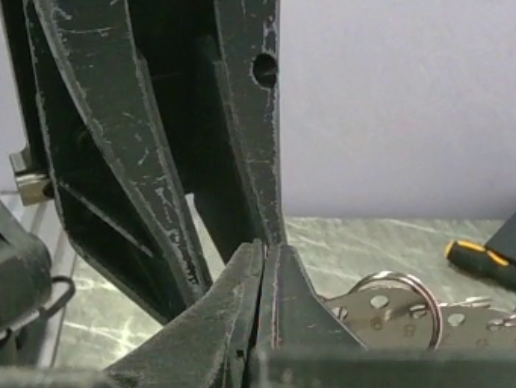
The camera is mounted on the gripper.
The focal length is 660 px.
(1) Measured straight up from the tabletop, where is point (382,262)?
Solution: 0.0 cm
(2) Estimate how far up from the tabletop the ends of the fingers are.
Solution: 28.9 cm
